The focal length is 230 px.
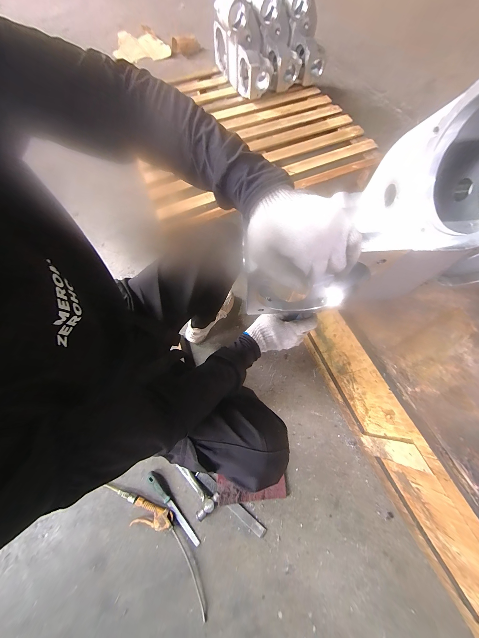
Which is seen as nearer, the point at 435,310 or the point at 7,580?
the point at 435,310

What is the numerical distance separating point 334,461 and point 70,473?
82.5cm

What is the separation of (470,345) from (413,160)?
13.58 inches

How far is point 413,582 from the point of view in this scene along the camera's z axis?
0.682 meters

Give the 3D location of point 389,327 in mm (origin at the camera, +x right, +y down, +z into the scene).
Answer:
(273, 16, 414)

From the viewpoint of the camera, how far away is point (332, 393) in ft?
2.774

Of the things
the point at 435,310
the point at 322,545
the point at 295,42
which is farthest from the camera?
the point at 295,42

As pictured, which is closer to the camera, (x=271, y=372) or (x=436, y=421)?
(x=436, y=421)

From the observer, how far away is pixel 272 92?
123.8 centimetres

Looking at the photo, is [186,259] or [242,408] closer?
[242,408]

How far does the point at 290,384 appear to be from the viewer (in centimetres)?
86.3

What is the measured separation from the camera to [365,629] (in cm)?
65.4

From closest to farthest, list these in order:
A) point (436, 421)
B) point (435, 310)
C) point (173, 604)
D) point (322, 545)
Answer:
point (436, 421) < point (435, 310) < point (173, 604) < point (322, 545)

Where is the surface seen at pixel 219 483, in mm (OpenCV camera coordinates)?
(-64, 539, 745)

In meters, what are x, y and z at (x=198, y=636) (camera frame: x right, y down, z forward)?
(-0.115, 0.891, 0.639)

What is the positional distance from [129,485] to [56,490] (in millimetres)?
686

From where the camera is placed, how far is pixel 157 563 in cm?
65.3

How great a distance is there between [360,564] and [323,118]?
1866mm

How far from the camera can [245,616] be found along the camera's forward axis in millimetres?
652

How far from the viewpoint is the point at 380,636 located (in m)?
0.653

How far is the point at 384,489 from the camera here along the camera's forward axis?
0.748 metres

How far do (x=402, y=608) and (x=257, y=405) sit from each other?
0.842 meters

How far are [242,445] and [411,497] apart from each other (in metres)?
0.622
